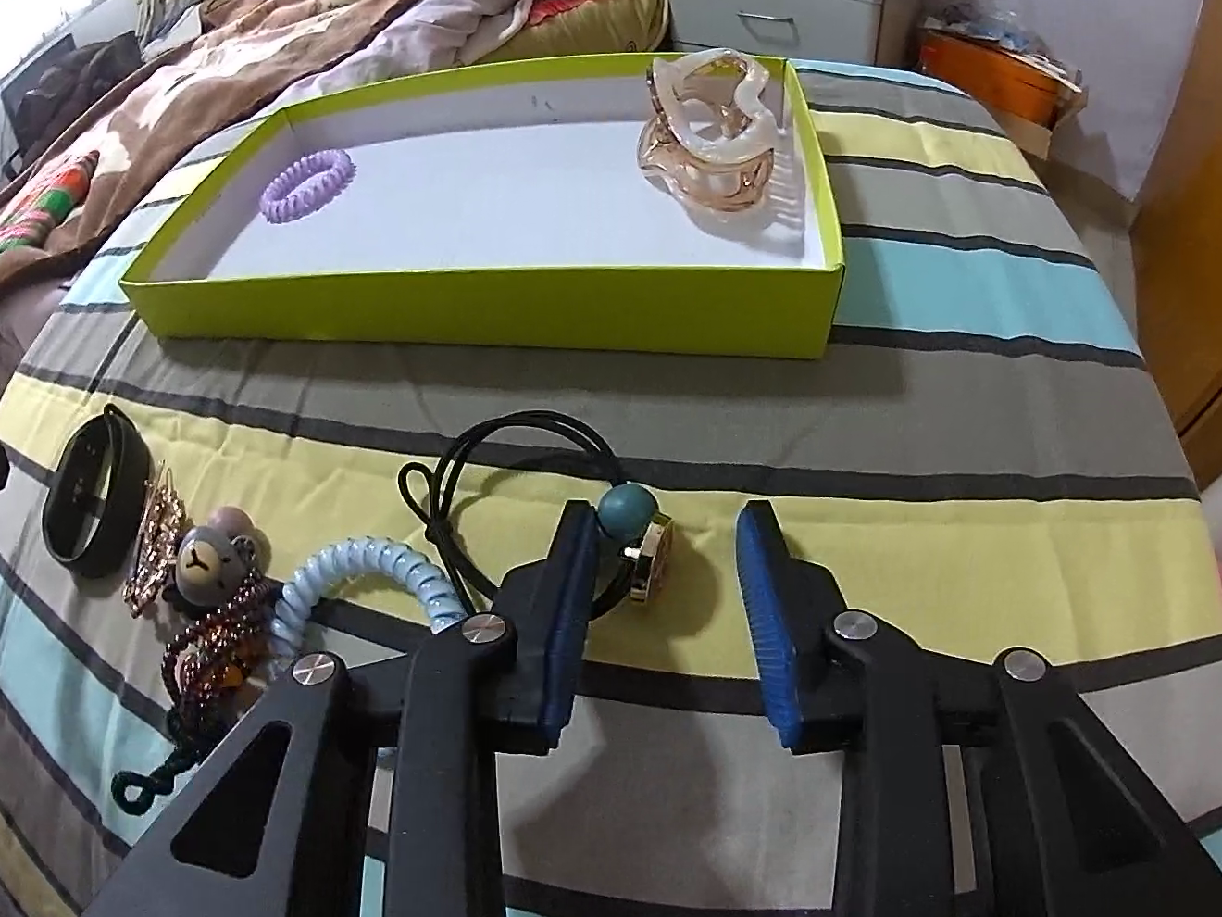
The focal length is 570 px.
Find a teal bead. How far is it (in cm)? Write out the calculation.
Pixel: (628, 505)
Edge pixels: (610, 536), (641, 485)
Apparent size = √((641 − 610)² + (536 − 485)²) = 60 px
True size ≈ 1.3 cm
Distance = focal length × true size ÷ apparent size = 570 × 1.3 ÷ 60 = 12.3 cm
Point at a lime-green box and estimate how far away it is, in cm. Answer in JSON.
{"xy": [499, 212], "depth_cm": 20.7}
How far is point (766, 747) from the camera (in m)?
0.096
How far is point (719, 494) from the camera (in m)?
0.133
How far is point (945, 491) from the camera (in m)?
0.129
